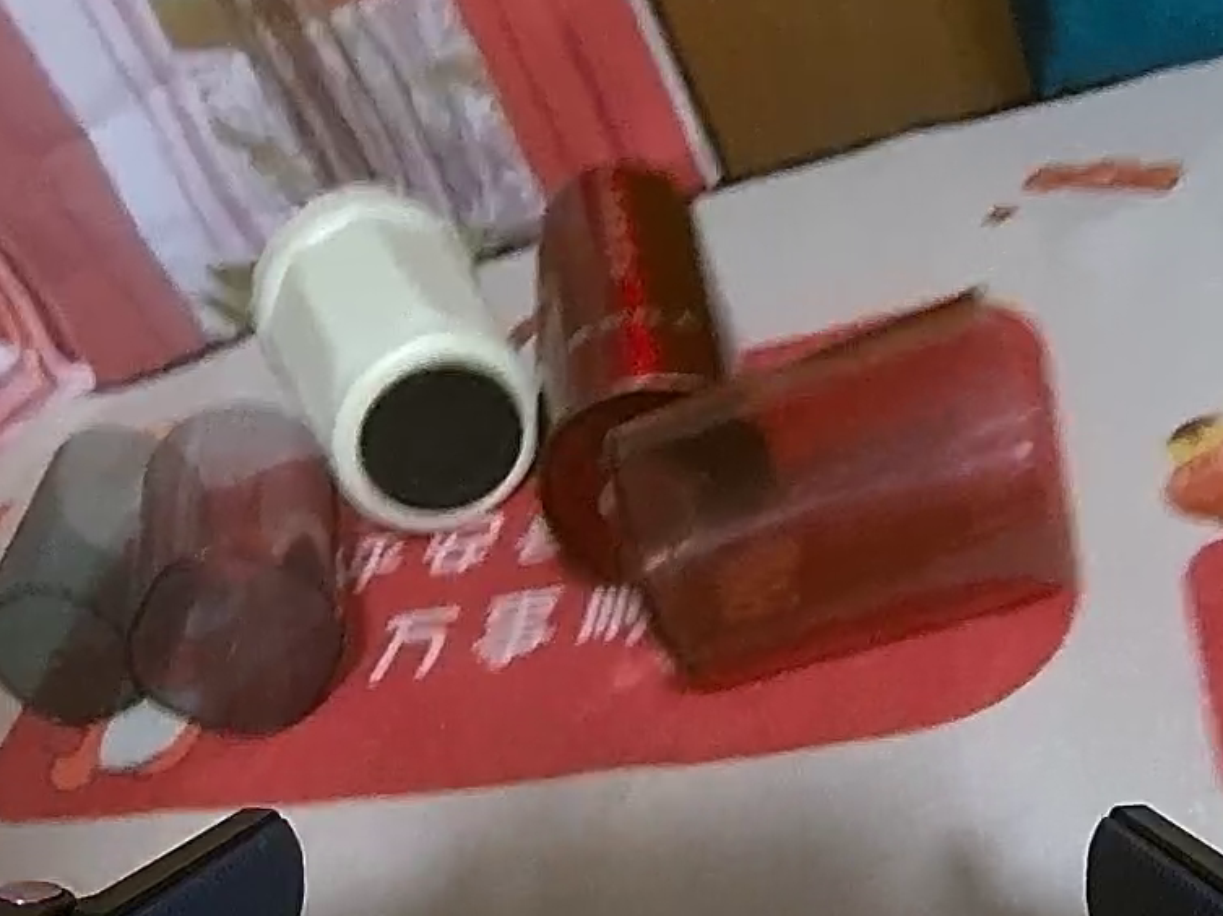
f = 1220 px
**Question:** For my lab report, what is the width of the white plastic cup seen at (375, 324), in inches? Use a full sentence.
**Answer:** The white plastic cup seen at (375, 324) is roughly 2.6 inches across.

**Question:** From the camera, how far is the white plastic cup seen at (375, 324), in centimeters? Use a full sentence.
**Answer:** Measured from the camera, the white plastic cup seen at (375, 324) is 36.1 centimeters away.

